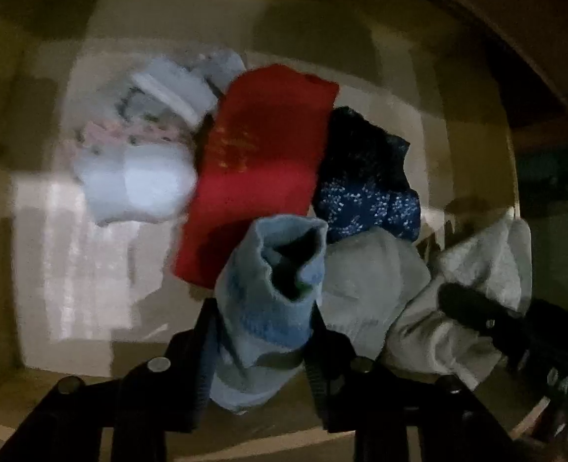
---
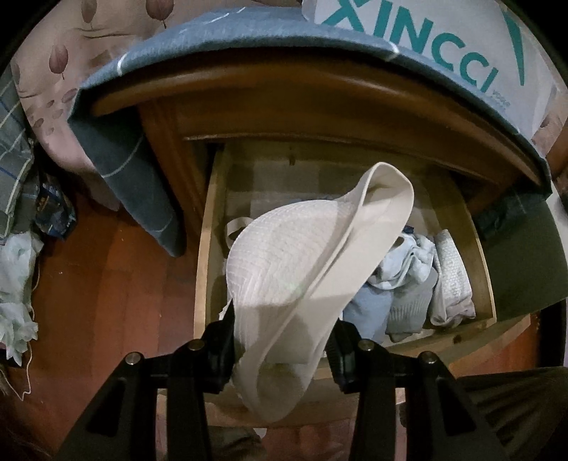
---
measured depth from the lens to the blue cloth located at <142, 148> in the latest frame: 15.3 cm.
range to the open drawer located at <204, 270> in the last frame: 18.2 cm.
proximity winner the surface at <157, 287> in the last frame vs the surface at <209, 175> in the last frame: The surface at <209, 175> in the last frame.
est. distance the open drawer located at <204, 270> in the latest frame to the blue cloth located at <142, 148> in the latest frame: 12.6 cm.
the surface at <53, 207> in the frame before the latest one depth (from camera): 13.8 cm.
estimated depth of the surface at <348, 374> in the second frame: 6.8 cm.
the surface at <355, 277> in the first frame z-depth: 16.3 cm.
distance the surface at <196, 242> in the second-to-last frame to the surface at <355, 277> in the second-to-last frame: 8.7 cm.
